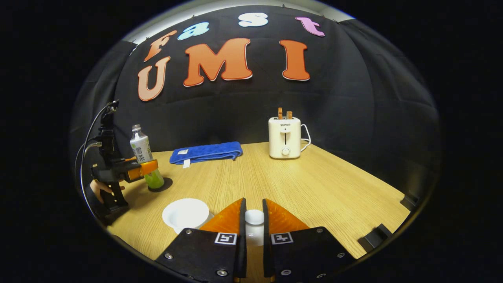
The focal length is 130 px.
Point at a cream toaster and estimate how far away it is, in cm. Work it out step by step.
Position in the image: (285, 137)
Endpoints: (268, 137), (300, 137)
Apparent size = 300 - 268 = 32 px
Real size ≈ 12.7 cm
Distance from the camera = focal length * real size / apparent size = 130 * 12.7 / 32 = 51.6 cm
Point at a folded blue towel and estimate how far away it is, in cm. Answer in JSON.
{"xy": [205, 152], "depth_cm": 59.2}
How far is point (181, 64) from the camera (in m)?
0.538
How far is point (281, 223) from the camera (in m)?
0.086
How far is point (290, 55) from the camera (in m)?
0.548
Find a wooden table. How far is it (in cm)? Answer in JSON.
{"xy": [322, 188], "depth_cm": 27.2}
